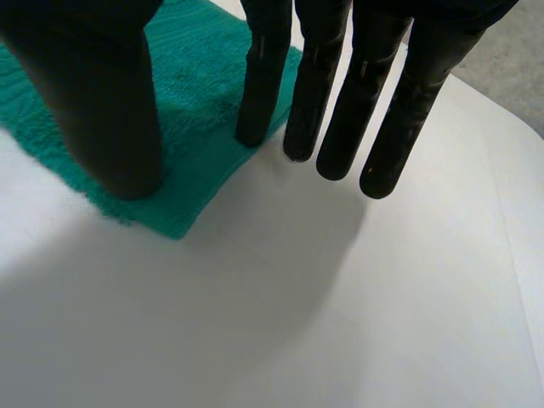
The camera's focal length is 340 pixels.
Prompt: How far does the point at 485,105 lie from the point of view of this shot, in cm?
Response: 47.4 cm

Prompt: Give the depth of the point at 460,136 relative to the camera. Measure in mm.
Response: 310 mm

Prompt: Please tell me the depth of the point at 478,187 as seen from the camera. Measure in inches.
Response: 9.4 in

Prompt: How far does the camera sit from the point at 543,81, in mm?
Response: 499 mm

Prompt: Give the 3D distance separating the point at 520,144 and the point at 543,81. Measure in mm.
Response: 177 mm

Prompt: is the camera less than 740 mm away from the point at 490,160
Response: yes

